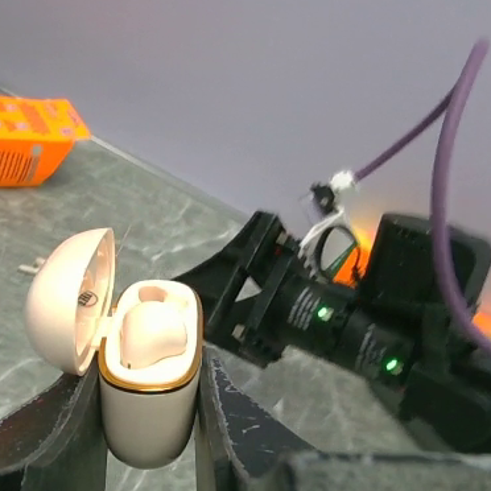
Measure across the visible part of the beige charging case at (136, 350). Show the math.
True size ~ 5.1 cm
Opposite edges: (58, 245), (192, 424)
Size in pixels = sqrt((192 - 58)**2 + (424 - 245)**2) = 224 px
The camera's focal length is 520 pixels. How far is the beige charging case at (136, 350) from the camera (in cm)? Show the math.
Depth = focal length * true size / size in pixels = 520 * 5.1 / 224 = 11.8 cm
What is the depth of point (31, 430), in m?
0.09
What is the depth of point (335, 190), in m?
0.42
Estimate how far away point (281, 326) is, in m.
0.40
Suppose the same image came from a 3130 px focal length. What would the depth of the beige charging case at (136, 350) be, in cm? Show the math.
Depth = focal length * true size / size in pixels = 3130 * 5.1 / 224 = 71.3 cm
